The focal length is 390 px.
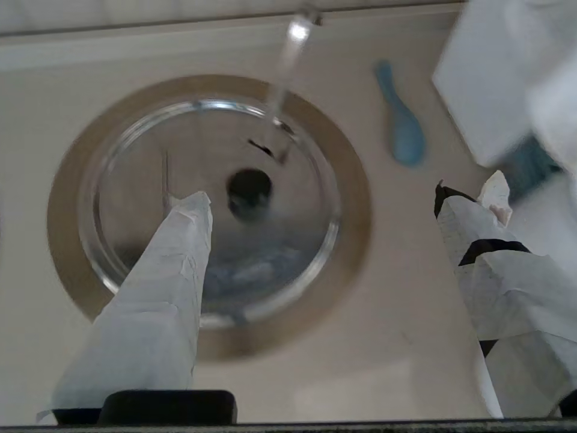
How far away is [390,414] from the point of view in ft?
1.076

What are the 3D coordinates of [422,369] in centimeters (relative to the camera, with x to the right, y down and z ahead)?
(12.1, 13.8, 34.4)

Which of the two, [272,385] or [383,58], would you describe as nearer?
[272,385]

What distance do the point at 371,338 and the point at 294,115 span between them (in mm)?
249

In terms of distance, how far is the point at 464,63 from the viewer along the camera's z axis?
410 millimetres

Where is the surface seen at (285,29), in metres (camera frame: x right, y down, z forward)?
(-0.003, -0.224, 0.462)

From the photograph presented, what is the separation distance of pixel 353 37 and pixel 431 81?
11.3cm

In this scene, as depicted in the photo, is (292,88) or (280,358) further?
(292,88)

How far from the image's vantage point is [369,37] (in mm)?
490

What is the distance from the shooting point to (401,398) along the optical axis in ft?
1.091

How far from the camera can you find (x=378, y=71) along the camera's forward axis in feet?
1.534

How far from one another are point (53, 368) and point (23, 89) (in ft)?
0.962

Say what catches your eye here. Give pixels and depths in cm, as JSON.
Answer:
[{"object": "black knob", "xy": [249, 189], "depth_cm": 38.2}, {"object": "blue spoon", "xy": [404, 128], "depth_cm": 43.4}, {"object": "countertop well", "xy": [351, 240], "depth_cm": 38.8}, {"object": "stainless lid", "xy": [282, 240], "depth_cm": 38.3}, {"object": "table", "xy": [402, 361], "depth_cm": 34.6}]

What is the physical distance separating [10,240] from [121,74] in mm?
207

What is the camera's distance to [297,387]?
331mm

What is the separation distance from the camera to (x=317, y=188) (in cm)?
40.5

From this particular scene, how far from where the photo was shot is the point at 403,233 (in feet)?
1.296
